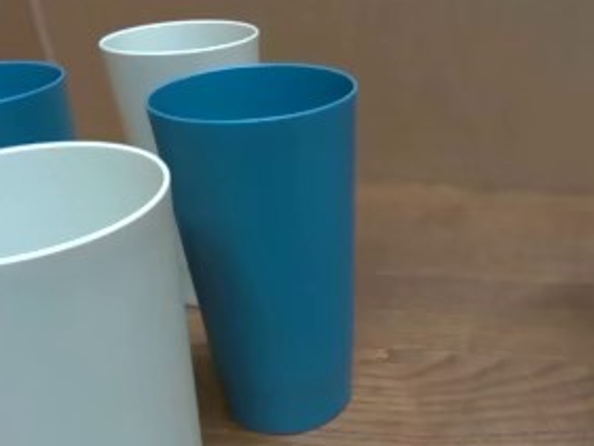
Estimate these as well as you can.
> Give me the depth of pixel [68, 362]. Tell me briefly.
From where the picture was taken, pixel [68, 362] is about 7.8 in away.
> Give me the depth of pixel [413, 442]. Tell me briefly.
From where the picture was taken, pixel [413, 442] is about 12.9 in away.
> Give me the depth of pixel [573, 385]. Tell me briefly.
From where the picture was taken, pixel [573, 385] is about 13.9 in away.
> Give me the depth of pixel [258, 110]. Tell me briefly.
From where the picture was taken, pixel [258, 110] is about 13.6 in away.
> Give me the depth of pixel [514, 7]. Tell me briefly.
From where the picture was taken, pixel [514, 7] is about 21.0 in away.
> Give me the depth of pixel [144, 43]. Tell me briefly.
From where the picture was taken, pixel [144, 43] is about 17.5 in away.
